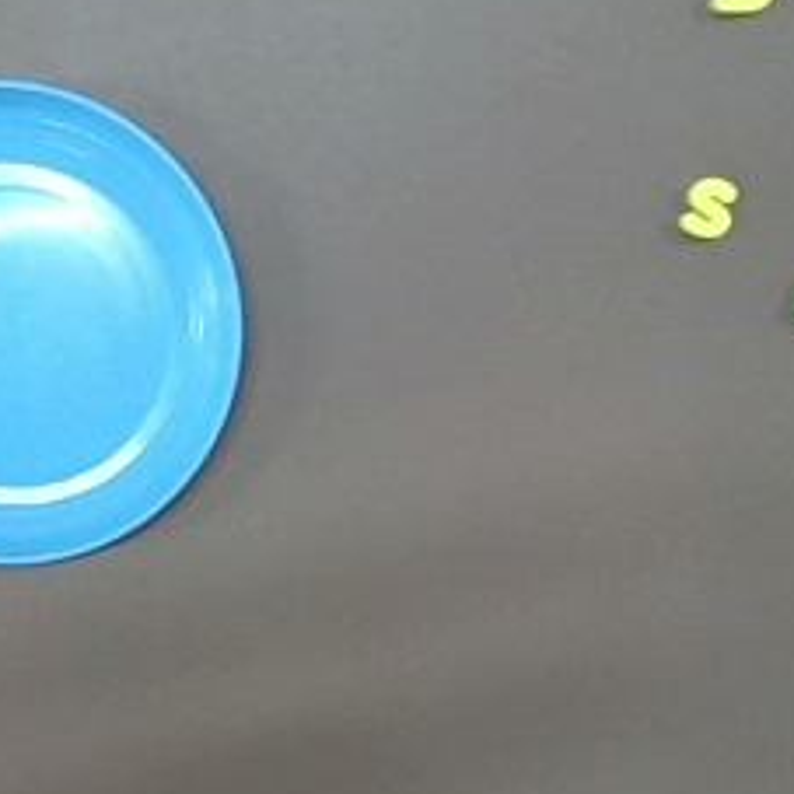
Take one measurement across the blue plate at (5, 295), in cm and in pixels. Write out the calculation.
Real span ≈ 19.6 cm
Opposite edges: (3, 82), (3, 561)
Apparent span = 561 − 82 = 479 px
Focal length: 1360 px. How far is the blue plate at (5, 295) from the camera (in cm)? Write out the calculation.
Distance from the camera = focal length × real span ÷ apparent span = 1360 × 19.6 ÷ 479 = 55.6 cm
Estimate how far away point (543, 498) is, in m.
0.60
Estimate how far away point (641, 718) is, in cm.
62.3
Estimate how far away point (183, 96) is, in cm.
56.1
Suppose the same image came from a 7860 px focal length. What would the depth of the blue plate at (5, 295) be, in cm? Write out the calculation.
Distance from the camera = focal length × real span ÷ apparent span = 7860 × 19.6 ÷ 479 = 321.6 cm
